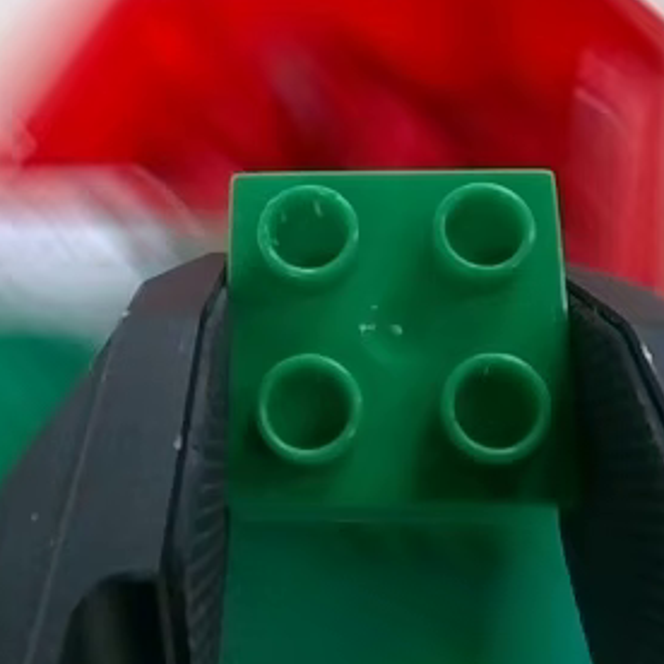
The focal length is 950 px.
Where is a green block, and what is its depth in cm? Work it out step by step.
Location: (398, 299)
Edges: (399, 175), (403, 507)
Apparent span = sqrt((403 - 399)**2 + (507 - 175)**2) = 332 px
Physical span ~ 3.0 cm
Depth = focal length * physical span / apparent span = 950 * 3.0 / 332 = 8.6 cm
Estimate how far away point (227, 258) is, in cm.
9.2
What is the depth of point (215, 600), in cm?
6.9
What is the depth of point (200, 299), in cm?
8.3
